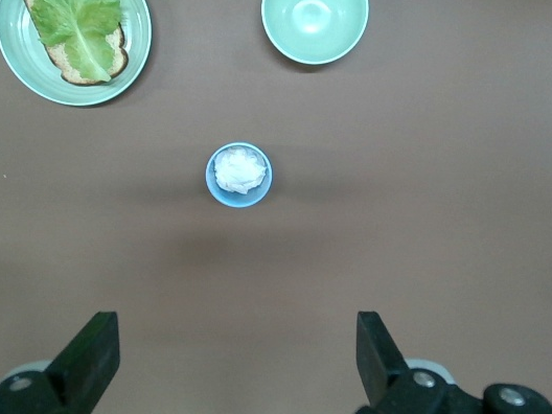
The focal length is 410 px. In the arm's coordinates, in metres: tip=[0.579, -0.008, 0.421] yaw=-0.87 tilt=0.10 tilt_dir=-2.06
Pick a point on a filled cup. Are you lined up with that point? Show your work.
Filled cup: pixel (238, 173)
Where the gripper would land: (246, 166)
Gap right in the picture ≈ -0.009 m
Gap up in the picture ≈ -0.009 m
Picture right, in the arm's axes = (cos(yaw), sin(yaw)) = (cos(-0.87), sin(-0.87)) = (0.645, -0.764)
Picture up, in the arm's axes = (-sin(yaw), cos(yaw)) = (0.764, 0.645)
Move = gap right × picture right + gap up × picture up = -0.009 × (0.645, -0.764) + (-0.009) × (0.764, 0.645) = (-0.013, 0.001) m
Goal = tip + move = (0.579, -0.008) + (-0.013, 0.001) = (0.566, -0.007) m
Length of the move = √((-0.013)² + 0.001²) = 0.013 m
Lined up (within 0.02 m)? 0.013 < 0.02, so yes
